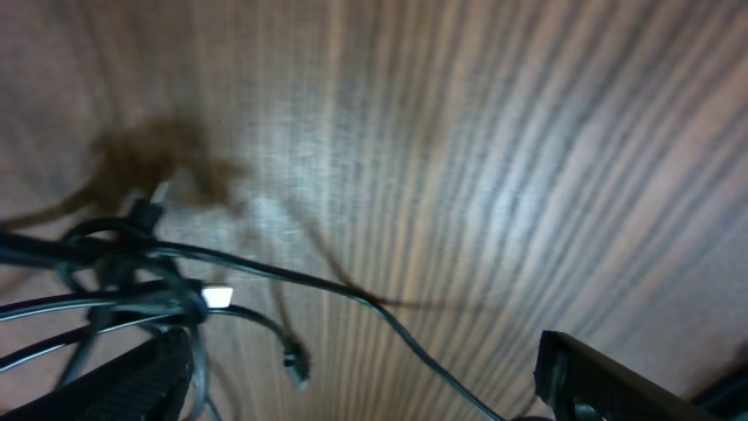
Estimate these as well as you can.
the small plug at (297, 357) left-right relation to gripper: left
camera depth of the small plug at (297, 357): 17 centimetres
